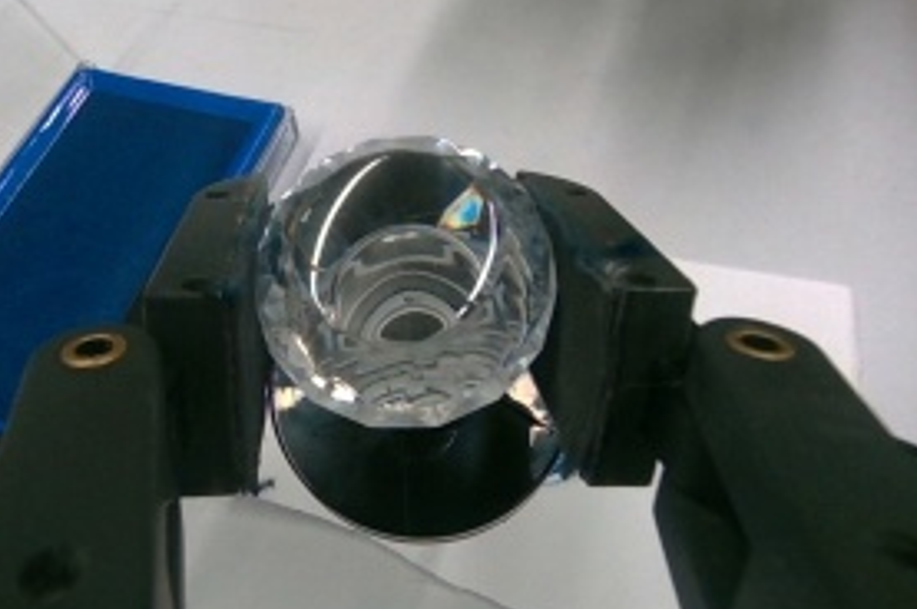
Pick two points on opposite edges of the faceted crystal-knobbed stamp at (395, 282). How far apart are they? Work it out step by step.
Physical size: about 3.3 cm
Edges: (259, 282), (554, 282)
Size in the image = 554 - 259 = 295 px
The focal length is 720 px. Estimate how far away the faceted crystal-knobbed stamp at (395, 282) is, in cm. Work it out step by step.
Depth = focal length * physical size / size in the image = 720 * 3.3 / 295 = 8.1 cm
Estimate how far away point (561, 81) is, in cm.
24.9
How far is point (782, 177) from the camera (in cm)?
21.8
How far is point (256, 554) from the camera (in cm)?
18.1
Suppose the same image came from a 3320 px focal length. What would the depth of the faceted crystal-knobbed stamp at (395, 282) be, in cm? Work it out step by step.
Depth = focal length * physical size / size in the image = 3320 * 3.3 / 295 = 37.1 cm
